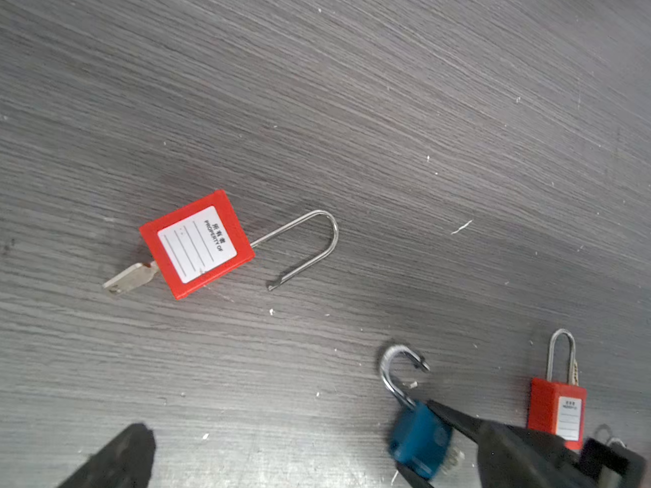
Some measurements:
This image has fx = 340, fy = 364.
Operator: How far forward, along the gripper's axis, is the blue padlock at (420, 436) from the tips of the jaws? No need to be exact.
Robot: 8 cm.
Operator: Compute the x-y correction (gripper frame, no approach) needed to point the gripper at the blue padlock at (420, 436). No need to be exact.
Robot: 7 cm right and 11 cm down.
